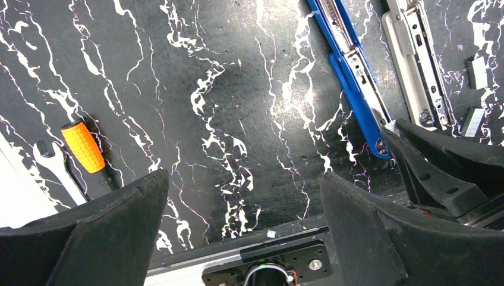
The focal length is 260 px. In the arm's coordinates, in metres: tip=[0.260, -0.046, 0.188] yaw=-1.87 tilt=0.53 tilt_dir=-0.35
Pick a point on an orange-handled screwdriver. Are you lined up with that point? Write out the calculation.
Orange-handled screwdriver: pixel (78, 136)
Where the gripper would land: (241, 111)
Offset right in the image ≈ -0.190 m
Offset up in the image ≈ -0.024 m
Image right, in the arm's axes = (cos(yaw), sin(yaw)) = (cos(-1.87), sin(-1.87)) = (-0.295, -0.956)
Image up, in the arm's axes = (-sin(yaw), cos(yaw)) = (0.956, -0.295)
Move = offset right × image right + offset up × image up = -0.190 × (-0.295, -0.956) + (-0.024) × (0.956, -0.295) = (0.033, 0.189) m
New position = tip + move = (0.260, -0.046) + (0.033, 0.189) = (0.293, 0.143) m
Length of the move = √(0.033² + 0.189²) = 0.192 m
Lined up (within 0.02 m)? 0.192 ≥ 0.02, so no
